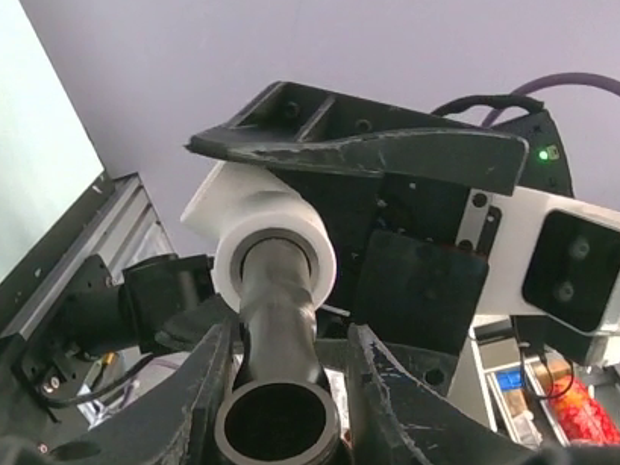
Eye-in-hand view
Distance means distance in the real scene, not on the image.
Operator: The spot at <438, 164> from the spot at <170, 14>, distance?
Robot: 60.1 centimetres
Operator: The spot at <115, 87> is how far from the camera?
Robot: 76.3 centimetres
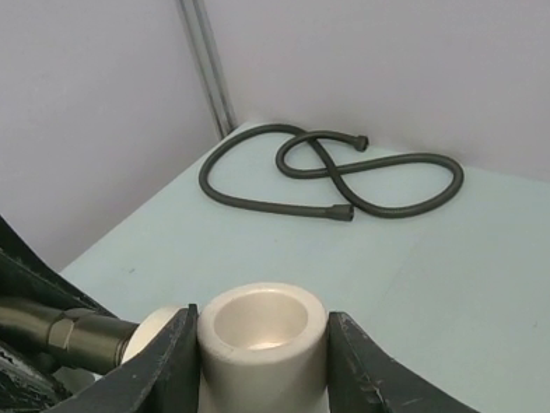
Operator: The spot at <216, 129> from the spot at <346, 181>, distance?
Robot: 32.7 centimetres
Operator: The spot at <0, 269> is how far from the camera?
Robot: 20.6 centimetres
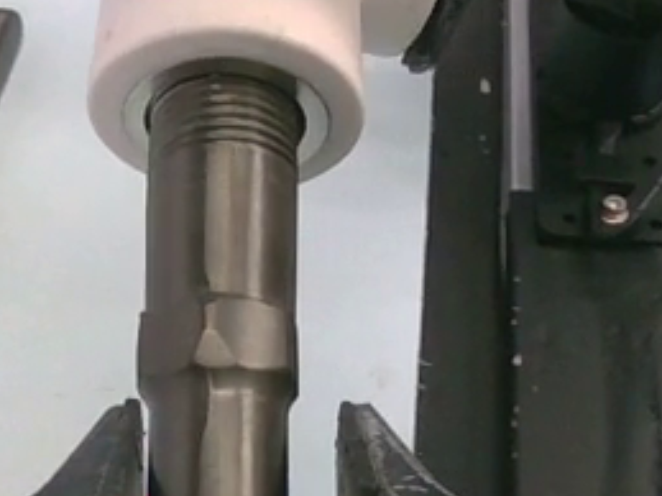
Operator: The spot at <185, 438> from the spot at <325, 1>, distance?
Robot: 6.1 centimetres
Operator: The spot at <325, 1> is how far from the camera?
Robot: 13.6 centimetres
